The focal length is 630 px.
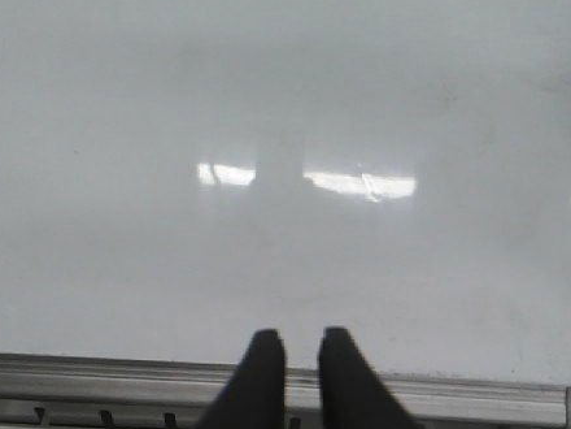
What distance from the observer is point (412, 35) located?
0.900 feet

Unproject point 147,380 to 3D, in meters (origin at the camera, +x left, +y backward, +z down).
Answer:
(0.062, -0.292, 0.075)

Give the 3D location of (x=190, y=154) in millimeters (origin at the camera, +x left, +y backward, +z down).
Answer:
(42, -281, -27)

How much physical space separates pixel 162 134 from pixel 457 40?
0.135 meters

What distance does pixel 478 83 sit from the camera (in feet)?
0.909

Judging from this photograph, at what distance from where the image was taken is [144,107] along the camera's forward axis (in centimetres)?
27.8

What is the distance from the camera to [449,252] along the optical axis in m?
0.288

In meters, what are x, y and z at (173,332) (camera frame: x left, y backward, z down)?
(0.051, -0.292, 0.053)

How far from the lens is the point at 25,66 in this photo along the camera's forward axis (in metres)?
0.275

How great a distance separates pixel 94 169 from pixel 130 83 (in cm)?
4.1

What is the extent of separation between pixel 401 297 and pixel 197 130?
0.390 ft

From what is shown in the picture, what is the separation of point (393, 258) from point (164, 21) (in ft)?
0.475

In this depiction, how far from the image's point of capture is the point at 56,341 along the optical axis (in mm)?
292

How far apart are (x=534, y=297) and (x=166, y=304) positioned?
16.8 cm

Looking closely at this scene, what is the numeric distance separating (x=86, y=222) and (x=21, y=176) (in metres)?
0.034

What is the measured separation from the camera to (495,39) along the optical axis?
0.274m

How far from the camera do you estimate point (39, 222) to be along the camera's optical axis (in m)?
0.285

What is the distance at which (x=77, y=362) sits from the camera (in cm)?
29.2
